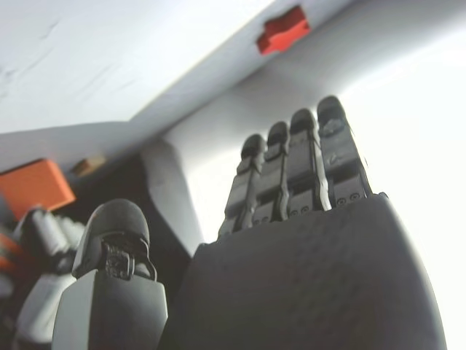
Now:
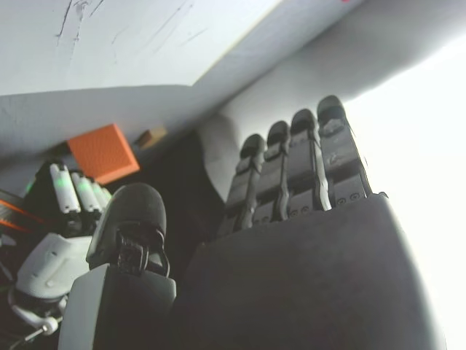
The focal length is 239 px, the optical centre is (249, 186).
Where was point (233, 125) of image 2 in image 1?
[175, 150]
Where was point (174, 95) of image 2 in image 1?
[111, 129]
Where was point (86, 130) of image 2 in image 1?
[15, 165]
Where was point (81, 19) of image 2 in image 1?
[10, 82]
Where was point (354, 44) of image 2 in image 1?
[277, 85]
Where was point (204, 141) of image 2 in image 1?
[148, 165]
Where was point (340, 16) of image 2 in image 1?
[263, 62]
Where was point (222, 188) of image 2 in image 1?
[166, 212]
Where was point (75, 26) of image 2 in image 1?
[5, 86]
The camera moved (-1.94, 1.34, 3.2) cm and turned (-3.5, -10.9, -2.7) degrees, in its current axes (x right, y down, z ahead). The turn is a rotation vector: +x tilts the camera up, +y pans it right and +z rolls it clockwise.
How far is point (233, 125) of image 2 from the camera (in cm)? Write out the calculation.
Match in image 1: (175, 150)
Lens distortion: small
Without the rotation = (175, 150) rotated by (3.5, 10.9, 2.7) degrees = (224, 134)
Disparity in x = 224 − 233 = -9 px, too small to triangulate
Depth ≈ 46.8 cm
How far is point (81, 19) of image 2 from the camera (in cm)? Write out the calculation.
Match in image 1: (10, 82)
Lens distortion: too large to triangulate
Depth ≈ 13.2 cm
